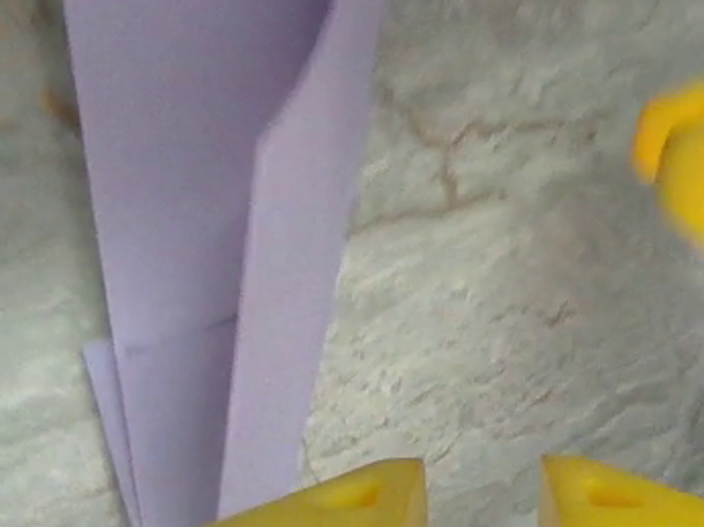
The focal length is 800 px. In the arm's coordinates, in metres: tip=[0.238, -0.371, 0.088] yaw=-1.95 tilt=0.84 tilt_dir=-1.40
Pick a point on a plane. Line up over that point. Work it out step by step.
Plane: at (216, 119)
Spot straight below the gripper: (203, 378)
Gap right in the picture ~ 0.003 m
Gap up in the picture ~ 0.047 m
Picture right, in the arm's axes = (cos(yaw), sin(yaw)) = (cos(-1.95), sin(-1.95)) = (-0.370, -0.929)
Picture up, in the arm's axes = (-sin(yaw), cos(yaw)) = (0.929, -0.370)
Move = gap right * picture right + gap up * picture up = 0.003 * (-0.370, -0.929) + 0.047 * (0.929, -0.370) = (0.043, -0.020) m
Goal = tip + move = (0.238, -0.371) + (0.043, -0.020) = (0.281, -0.391) m
Distance to move = sqrt(0.043**2 + (-0.020)**2) = 0.047 m
Lined up to begin with (within 0.02 m)? 0.047 >= 0.02, so no
